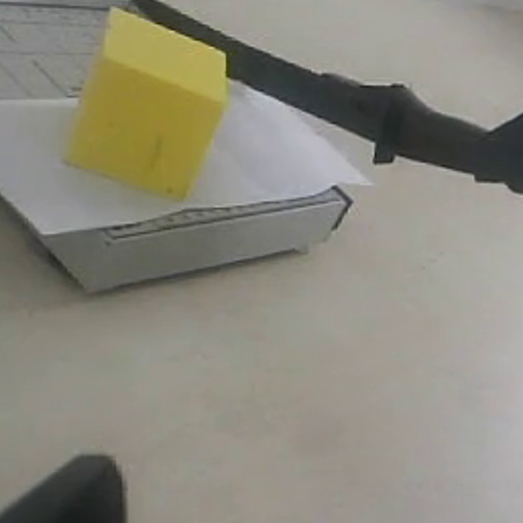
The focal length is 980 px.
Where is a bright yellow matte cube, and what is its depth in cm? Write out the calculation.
Location: (153, 102)
Opposite edges: (124, 180), (177, 33)
Size in the image = √((177 - 124)² + (180 - 33)²) = 156 px
Real size ≈ 7.9 cm
Depth = focal length × real size / size in the image = 980 × 7.9 / 156 = 49.6 cm
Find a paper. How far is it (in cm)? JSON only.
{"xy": [265, 155], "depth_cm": 56.8}
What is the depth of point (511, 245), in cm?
73.1
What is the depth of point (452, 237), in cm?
69.5
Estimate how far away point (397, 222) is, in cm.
67.3
